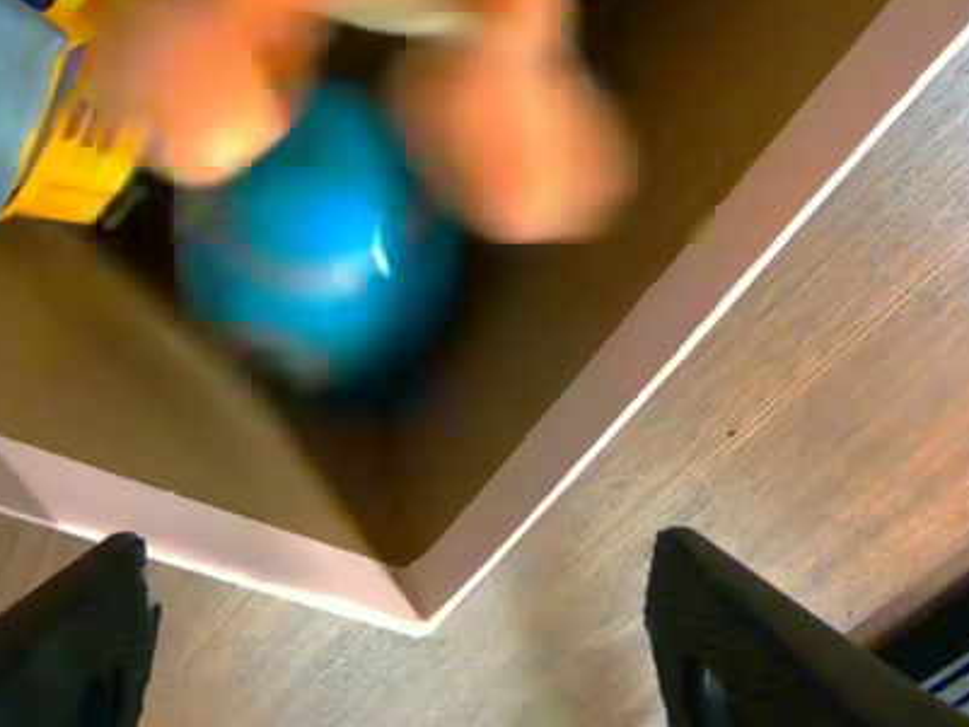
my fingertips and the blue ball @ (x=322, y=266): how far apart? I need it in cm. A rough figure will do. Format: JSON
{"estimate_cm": 7}

